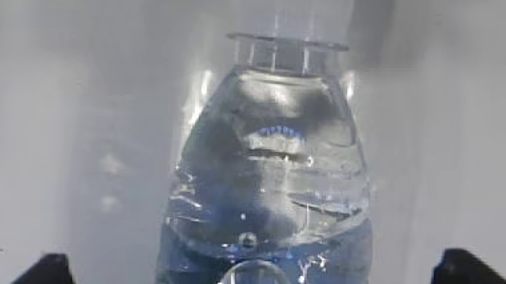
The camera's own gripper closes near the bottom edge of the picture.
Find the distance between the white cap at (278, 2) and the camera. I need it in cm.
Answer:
15.9
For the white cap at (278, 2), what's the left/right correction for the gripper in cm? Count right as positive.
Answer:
+0.8
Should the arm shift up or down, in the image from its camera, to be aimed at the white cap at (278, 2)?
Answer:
up
